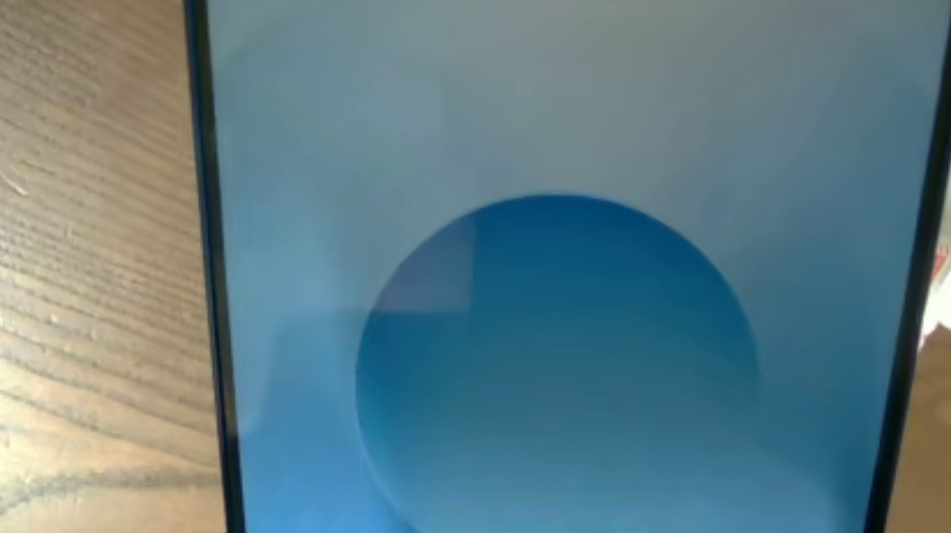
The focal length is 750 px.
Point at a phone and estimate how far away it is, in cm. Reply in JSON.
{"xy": [575, 146], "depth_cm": 7.2}
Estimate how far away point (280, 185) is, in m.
0.07
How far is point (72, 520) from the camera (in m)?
0.27
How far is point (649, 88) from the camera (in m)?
0.07
